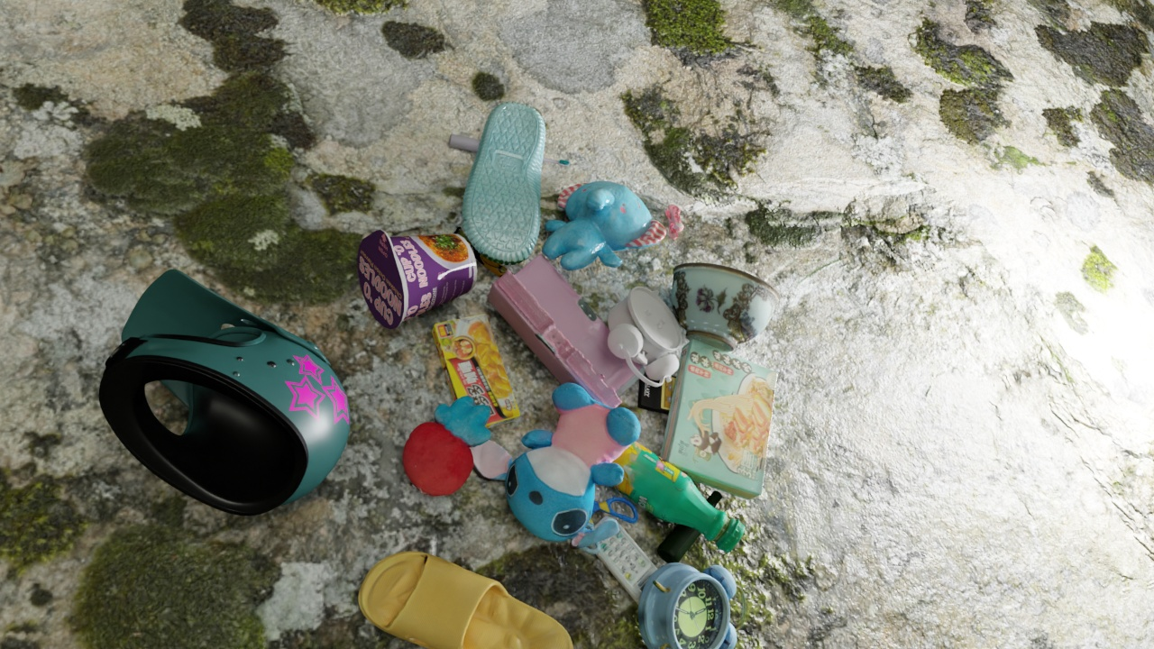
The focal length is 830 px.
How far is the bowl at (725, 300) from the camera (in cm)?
120.0
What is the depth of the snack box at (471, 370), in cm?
109.7
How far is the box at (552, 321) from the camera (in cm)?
112.4
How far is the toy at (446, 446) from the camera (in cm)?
102.4
